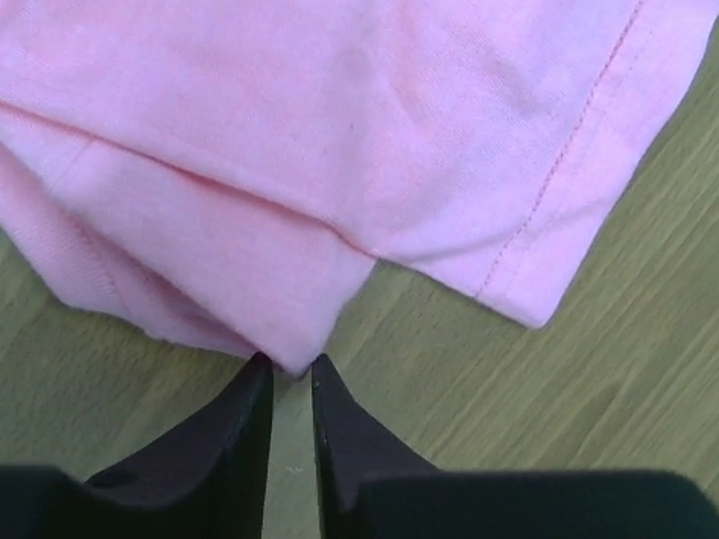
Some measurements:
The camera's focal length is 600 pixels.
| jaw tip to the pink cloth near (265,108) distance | 2.4 inches |
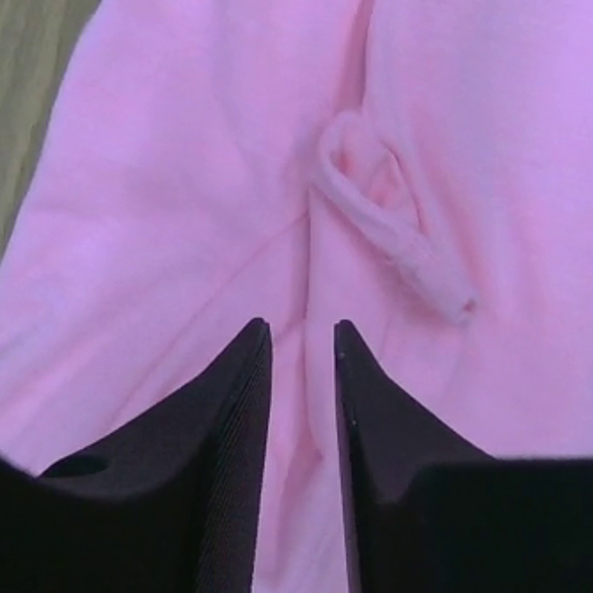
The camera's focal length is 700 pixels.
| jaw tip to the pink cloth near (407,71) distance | 4.2 inches |
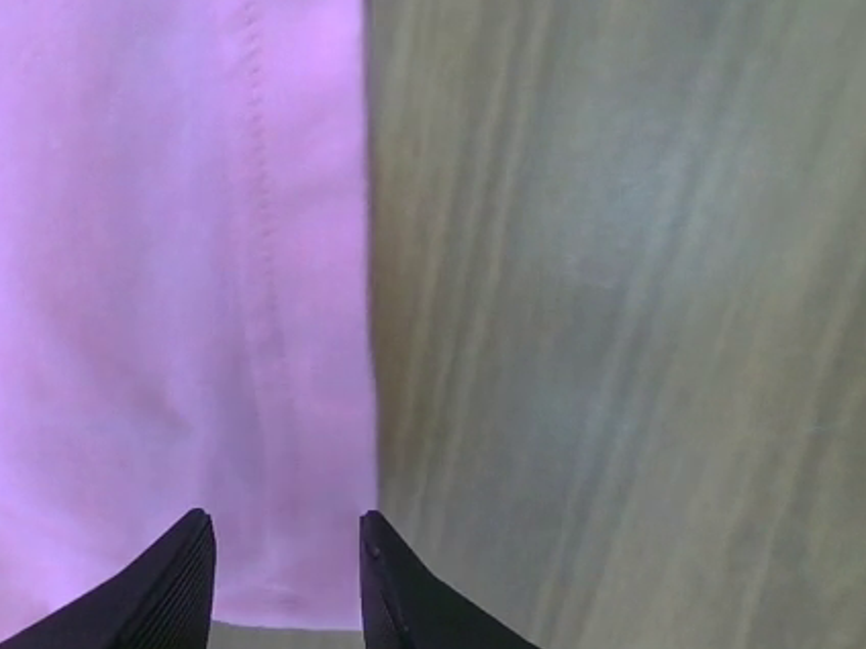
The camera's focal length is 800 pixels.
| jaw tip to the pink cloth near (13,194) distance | 3.0 inches |
